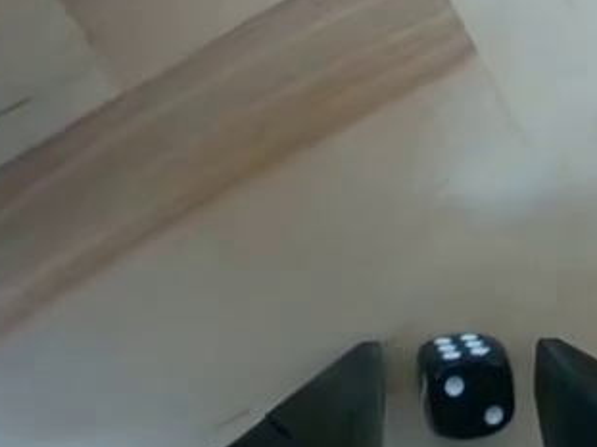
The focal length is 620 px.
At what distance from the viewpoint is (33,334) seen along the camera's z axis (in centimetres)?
10.8

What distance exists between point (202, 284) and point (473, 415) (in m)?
0.05

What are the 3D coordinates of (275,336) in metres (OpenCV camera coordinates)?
(-0.004, 0.019, 0.108)

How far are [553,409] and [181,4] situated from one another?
8.5 cm

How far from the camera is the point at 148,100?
0.339 feet

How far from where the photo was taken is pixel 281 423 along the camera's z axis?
7.3 cm

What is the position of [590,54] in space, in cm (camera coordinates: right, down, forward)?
(5.0, -2.9, 10.0)

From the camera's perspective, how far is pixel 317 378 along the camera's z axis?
8.6cm

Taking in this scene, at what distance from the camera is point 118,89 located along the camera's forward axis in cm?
10.3

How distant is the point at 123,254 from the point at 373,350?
43 millimetres

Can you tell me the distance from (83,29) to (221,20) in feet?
0.07

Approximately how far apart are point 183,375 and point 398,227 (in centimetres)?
4.4

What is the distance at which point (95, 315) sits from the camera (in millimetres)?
108

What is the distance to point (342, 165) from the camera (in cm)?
10.4

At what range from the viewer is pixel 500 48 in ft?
0.33

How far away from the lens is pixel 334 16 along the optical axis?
3.98 inches

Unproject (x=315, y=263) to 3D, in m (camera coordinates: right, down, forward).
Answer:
(0.003, 0.007, 0.106)
